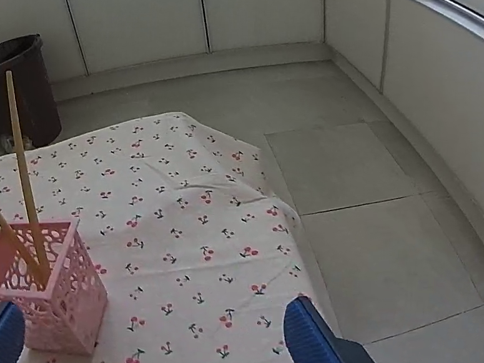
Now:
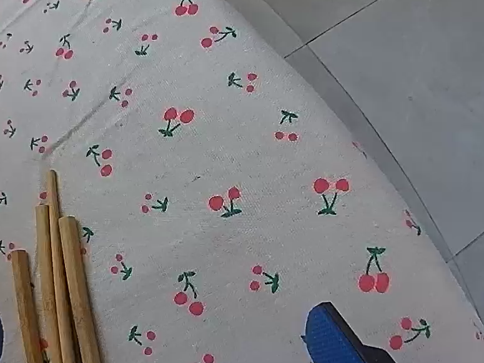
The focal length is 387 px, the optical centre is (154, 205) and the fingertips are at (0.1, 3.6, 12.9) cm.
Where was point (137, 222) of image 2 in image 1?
out of view
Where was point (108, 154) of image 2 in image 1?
out of view
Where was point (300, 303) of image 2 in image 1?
out of view
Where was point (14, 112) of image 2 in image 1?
[174, 339]
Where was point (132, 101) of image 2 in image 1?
out of view
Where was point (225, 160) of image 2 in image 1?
out of view
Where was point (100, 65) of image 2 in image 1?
[247, 345]
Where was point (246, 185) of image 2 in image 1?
out of view
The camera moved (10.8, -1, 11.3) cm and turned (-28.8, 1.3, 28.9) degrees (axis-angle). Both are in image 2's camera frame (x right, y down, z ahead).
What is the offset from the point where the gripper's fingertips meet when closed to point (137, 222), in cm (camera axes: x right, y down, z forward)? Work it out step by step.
In image 1: out of view, so can't triangulate
Depth ≈ 17.3 cm
Right of the camera = (x - centre x) · depth / focal length = (137 - 154) · 17.3 / 387 = -0.8 cm
Down from the camera = (y - centre y) · depth / focal length = (222 - 205) · 17.3 / 387 = 0.8 cm
Offset = (right, down, depth) - fingertips = (-0.8, 0.8, 17.3) - (0.1, 3.6, 12.9) = (-0.9, -2.8, 4.4) cm
Between the fingers? no
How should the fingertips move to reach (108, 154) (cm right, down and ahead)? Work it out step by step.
In image 1: out of view, so can't triangulate
Depth ≈ 18.5 cm
Right of the camera = (x - centre x) · depth / focal length = (108 - 154) · 18.5 / 387 = -2.2 cm
Down from the camera = (y - centre y) · depth / focal length = (154 - 205) · 18.5 / 387 = -2.4 cm
Offset = (right, down, depth) - fingertips = (-2.2, -2.4, 18.5) - (0.1, 3.6, 12.9) = (-2.3, -6.0, 5.6) cm
Between the fingers? no
